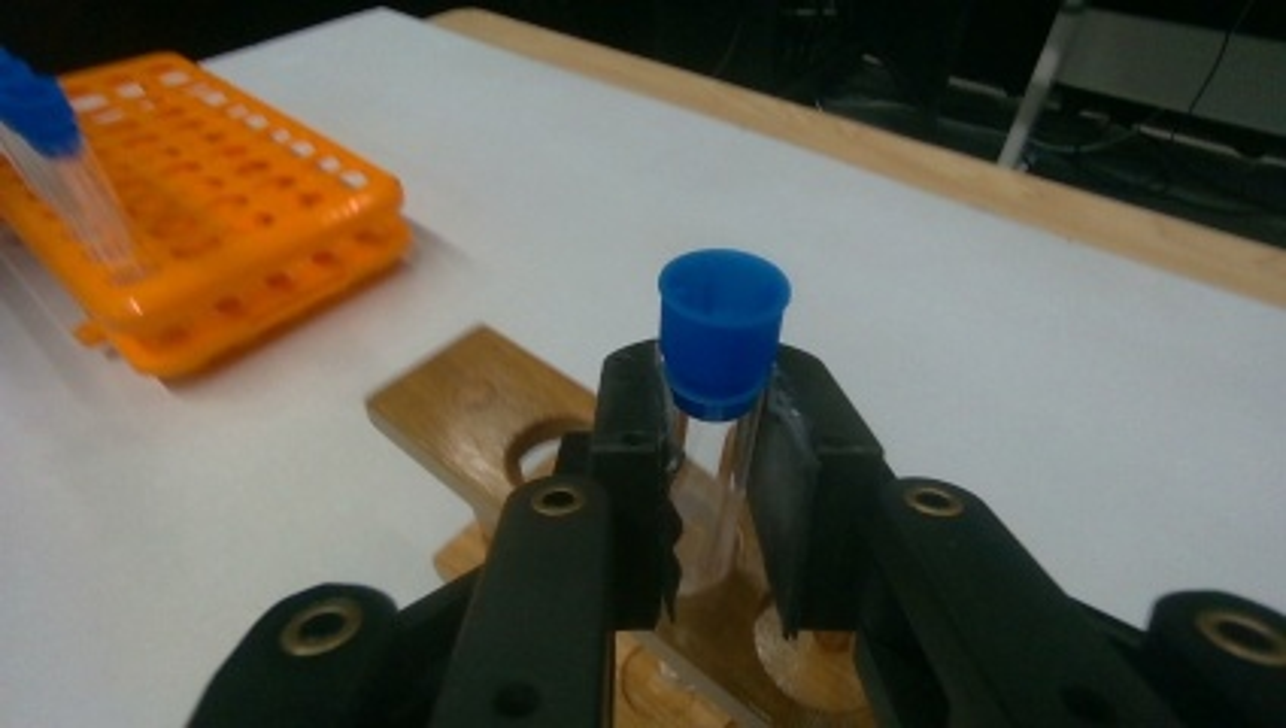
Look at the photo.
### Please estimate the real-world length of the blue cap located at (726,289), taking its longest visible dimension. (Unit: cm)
1.9 cm

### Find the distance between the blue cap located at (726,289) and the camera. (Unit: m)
0.069 m

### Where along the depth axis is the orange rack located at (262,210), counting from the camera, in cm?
27.4 cm

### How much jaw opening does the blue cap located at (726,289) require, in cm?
1.2 cm

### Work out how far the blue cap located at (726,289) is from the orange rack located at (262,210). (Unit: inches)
10.7 in

